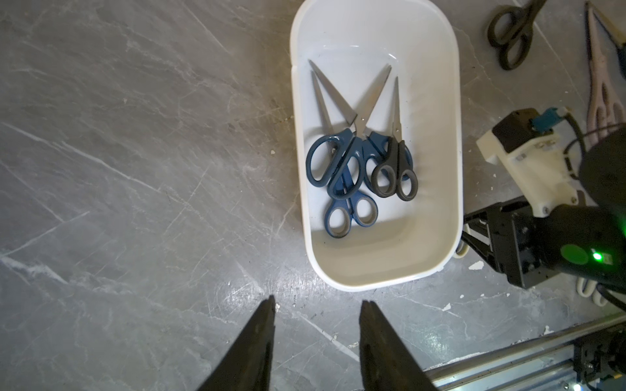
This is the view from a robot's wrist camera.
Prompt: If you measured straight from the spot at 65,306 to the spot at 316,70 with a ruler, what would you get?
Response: 12.7 in.

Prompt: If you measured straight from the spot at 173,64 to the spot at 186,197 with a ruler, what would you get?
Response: 4.7 in.

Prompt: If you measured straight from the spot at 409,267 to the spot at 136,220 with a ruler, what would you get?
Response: 10.6 in.

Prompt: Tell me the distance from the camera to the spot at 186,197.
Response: 8.6 in.

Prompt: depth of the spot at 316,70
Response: 9.4 in.

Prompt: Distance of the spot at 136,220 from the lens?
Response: 8.2 in.

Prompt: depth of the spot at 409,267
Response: 8.7 in.

